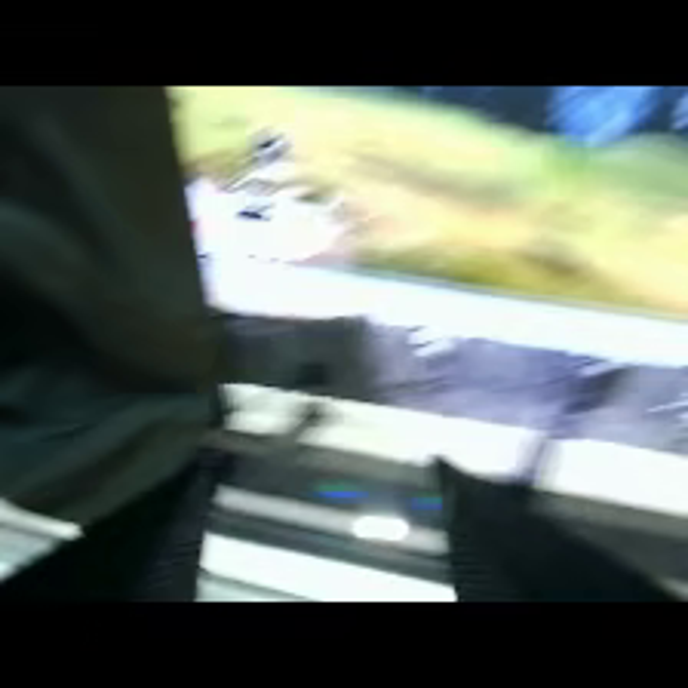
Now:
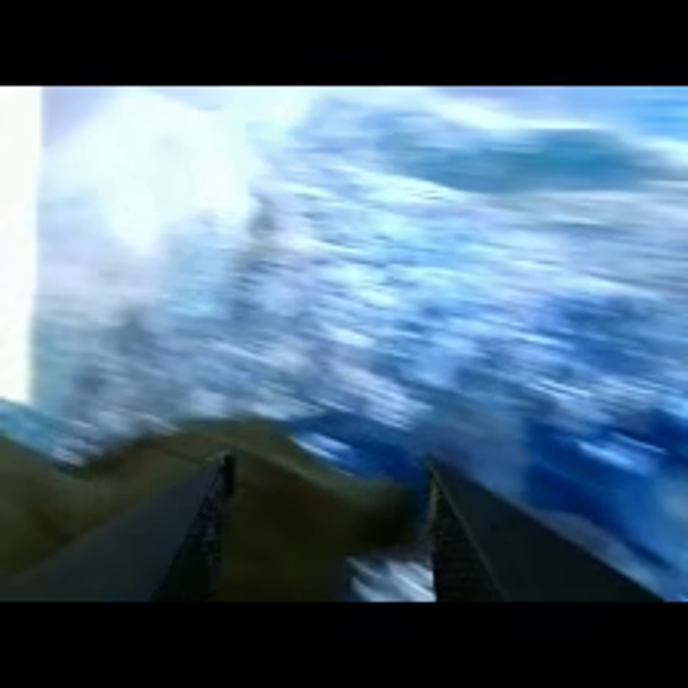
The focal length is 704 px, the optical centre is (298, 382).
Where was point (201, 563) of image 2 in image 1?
on the gripper
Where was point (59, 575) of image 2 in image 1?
on the gripper
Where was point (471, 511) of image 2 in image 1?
on the gripper
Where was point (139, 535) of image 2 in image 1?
on the gripper
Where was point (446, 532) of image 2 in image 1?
on the gripper
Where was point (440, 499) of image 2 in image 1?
on the gripper
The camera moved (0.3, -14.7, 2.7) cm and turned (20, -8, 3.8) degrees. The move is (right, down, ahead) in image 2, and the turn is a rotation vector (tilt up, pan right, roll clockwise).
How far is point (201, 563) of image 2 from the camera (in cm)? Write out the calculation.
Match in image 1: it moves with the camera, so can't triangulate
Estimated depth ≈ 14.0 cm
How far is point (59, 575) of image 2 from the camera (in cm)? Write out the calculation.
Match in image 1: it moves with the camera, so can't triangulate
Estimated depth ≈ 10.5 cm
